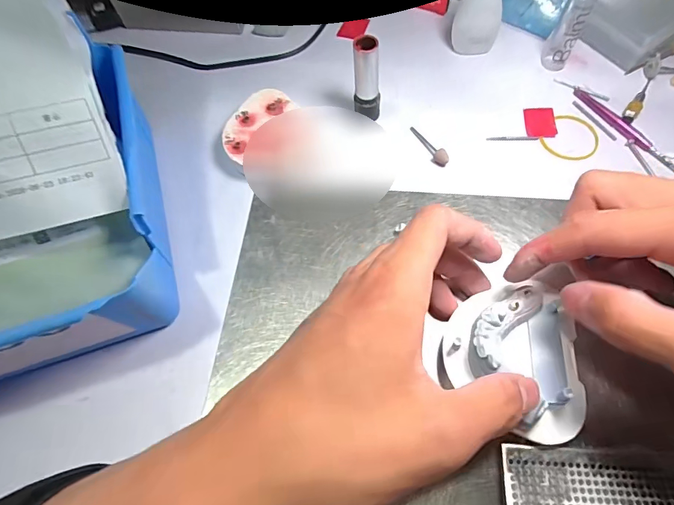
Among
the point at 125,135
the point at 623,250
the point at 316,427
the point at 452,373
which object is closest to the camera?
the point at 316,427

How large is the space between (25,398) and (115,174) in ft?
0.400

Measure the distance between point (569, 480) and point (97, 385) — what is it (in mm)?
237

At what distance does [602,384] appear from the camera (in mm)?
198

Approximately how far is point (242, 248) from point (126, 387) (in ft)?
0.312

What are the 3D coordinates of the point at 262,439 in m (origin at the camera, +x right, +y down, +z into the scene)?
(-0.023, 0.058, 0.128)

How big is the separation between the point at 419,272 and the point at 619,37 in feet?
0.948

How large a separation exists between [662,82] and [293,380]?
35.9cm

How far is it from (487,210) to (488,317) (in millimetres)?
89

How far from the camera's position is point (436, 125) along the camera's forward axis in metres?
0.288

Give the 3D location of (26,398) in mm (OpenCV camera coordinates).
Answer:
(-153, 73, 219)

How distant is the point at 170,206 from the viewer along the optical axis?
27.0cm

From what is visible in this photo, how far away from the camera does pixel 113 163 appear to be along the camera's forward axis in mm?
202

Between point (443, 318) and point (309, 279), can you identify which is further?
point (309, 279)

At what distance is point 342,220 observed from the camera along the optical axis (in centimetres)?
25.7

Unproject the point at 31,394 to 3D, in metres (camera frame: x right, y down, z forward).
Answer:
(-0.151, 0.071, 0.219)

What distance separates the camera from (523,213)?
249 mm

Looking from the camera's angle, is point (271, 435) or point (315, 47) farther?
point (315, 47)

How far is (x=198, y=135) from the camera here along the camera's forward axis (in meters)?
0.299

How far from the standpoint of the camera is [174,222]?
264mm

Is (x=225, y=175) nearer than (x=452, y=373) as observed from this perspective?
No

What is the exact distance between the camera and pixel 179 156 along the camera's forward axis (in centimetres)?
29.0

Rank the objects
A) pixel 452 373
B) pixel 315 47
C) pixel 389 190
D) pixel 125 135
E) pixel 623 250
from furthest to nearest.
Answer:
pixel 315 47 → pixel 389 190 → pixel 125 135 → pixel 452 373 → pixel 623 250
